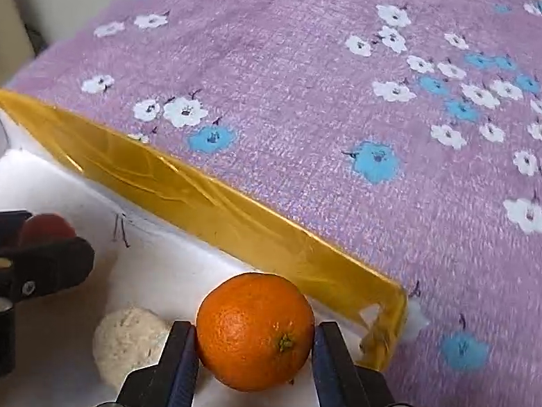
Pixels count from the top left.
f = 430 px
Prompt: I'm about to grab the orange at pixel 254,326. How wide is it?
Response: Approx. 0.032 m.

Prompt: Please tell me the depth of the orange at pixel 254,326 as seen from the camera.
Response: Approx. 0.108 m.

